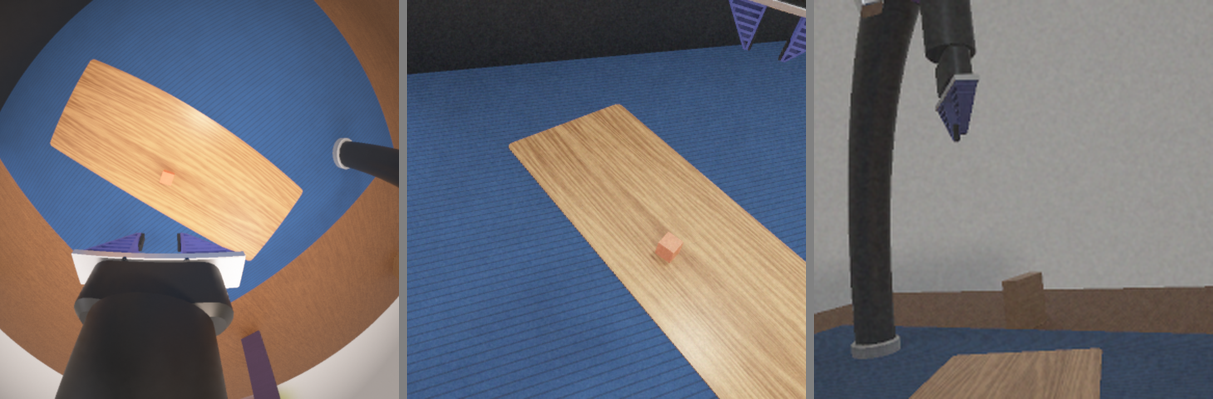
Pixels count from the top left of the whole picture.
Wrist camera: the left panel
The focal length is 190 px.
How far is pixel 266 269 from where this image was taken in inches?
22.00

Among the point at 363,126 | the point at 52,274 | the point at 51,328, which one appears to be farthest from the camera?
the point at 51,328

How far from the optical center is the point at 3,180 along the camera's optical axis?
3.141 feet

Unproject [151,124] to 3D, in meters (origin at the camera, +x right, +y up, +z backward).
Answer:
(-0.107, 0.171, -0.407)

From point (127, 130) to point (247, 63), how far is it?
33.3cm

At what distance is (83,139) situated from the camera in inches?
15.70

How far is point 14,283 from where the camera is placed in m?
1.257

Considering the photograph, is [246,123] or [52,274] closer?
[246,123]

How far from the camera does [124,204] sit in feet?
1.507

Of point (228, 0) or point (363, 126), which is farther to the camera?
point (363, 126)

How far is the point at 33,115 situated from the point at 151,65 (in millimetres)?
353

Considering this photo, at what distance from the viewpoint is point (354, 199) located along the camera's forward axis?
51.8 centimetres

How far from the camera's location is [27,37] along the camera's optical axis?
219 millimetres

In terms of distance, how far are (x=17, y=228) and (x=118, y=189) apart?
1.457m

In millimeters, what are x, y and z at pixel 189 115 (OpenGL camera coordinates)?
(-20, 187, -409)

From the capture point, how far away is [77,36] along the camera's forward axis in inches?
12.14

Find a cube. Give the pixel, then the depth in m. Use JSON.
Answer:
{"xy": [167, 177], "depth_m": 0.421}

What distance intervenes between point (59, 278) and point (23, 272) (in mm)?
492
